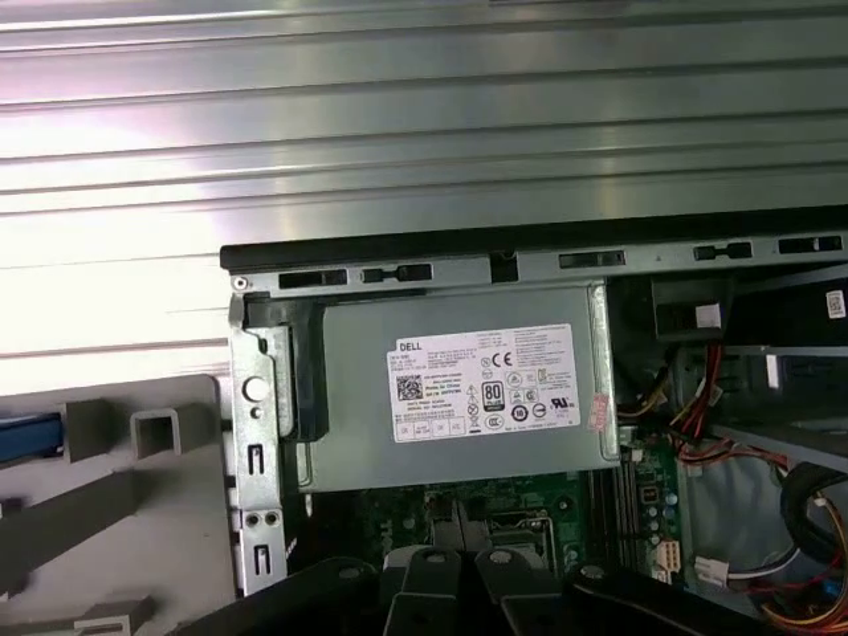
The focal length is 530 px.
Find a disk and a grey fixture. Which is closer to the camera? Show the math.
Disk: at (27, 435), depth ~ 29.8 cm
Grey fixture: at (174, 531), depth ~ 36.0 cm
Compare the depths: 29.8 < 36.0
Closer to the camera: disk
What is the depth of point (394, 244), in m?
0.208
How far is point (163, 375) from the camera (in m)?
0.371
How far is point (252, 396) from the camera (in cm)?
20.2
